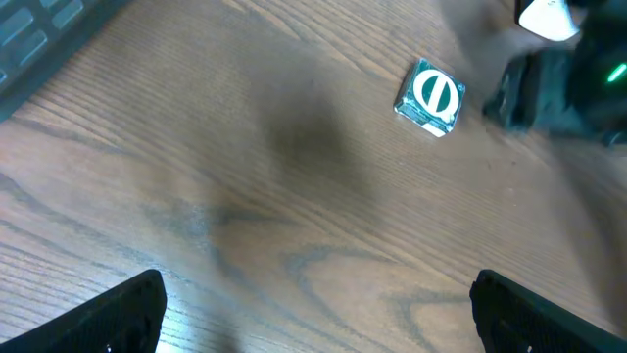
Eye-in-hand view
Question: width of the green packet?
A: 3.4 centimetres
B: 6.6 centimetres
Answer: B

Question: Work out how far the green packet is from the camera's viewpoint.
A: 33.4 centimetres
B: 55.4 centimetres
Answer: A

